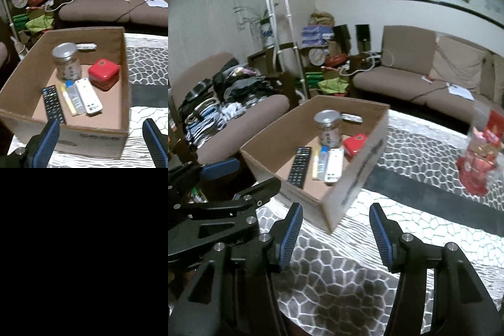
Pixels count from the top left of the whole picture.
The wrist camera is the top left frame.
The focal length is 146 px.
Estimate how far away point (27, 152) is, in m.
0.069
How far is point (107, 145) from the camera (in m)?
0.220
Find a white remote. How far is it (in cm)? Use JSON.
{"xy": [90, 98], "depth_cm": 35.8}
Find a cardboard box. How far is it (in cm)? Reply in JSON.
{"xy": [23, 69], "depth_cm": 31.6}
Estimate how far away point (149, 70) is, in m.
0.448
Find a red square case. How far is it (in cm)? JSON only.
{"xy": [103, 74], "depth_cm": 37.3}
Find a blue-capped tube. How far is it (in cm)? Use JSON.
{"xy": [74, 95], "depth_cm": 37.8}
